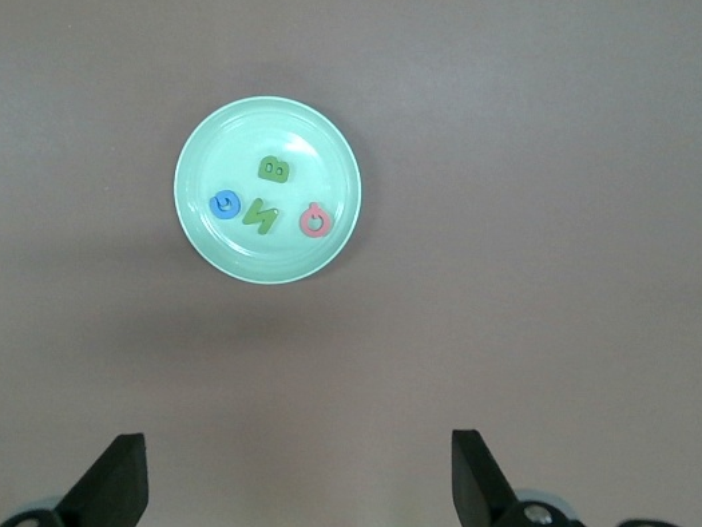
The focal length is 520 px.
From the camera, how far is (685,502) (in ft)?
2.149

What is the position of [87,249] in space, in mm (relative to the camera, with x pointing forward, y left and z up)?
(578, 301, 16)

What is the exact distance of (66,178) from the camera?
1.842 ft

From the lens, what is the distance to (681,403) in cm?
62.8

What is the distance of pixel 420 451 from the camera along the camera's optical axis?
635 millimetres

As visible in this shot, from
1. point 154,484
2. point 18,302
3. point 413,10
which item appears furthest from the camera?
point 154,484

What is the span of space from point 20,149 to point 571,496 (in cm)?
76.8

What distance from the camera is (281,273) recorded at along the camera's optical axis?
56.8 centimetres

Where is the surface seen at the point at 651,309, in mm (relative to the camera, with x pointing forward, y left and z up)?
(603, -345, -53)

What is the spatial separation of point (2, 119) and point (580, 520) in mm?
831

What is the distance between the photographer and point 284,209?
57.0 centimetres

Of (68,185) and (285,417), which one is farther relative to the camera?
(285,417)

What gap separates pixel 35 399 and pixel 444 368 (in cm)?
49.5

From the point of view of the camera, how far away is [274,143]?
21.83 inches

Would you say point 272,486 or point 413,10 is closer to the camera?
point 413,10

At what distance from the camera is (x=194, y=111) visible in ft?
1.803

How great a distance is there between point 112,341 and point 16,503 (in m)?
0.259

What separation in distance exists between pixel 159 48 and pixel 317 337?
1.185ft

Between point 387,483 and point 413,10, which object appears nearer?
point 413,10

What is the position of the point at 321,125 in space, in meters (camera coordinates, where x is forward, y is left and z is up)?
(0.540, 0.031, 0.146)

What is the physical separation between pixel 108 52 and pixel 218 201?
195 mm

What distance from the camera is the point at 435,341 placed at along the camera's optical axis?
60.7 centimetres

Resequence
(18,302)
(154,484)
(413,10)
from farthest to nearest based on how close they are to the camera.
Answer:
(154,484) → (18,302) → (413,10)
